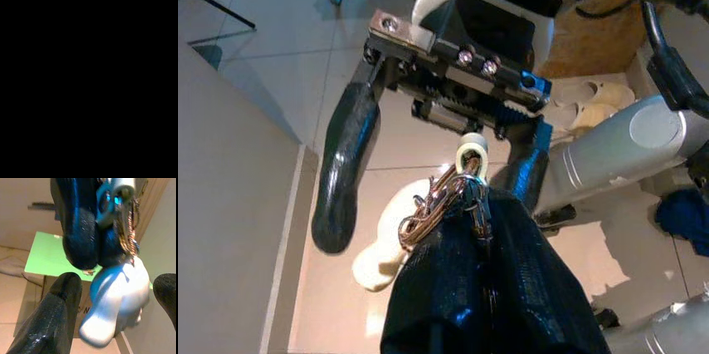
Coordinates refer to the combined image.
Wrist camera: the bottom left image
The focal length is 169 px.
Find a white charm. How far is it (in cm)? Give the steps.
Pixel: (116, 297)
Edge pixels: (106, 345), (128, 261)
Apparent size = sqrt((128 - 106)**2 + (345 - 261)**2) = 87 px
True size ~ 4.4 cm
Distance = focal length * true size / apparent size = 169 * 4.4 / 87 = 8.5 cm
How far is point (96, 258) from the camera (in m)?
0.081
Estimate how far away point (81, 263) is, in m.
0.078
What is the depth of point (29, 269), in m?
0.687
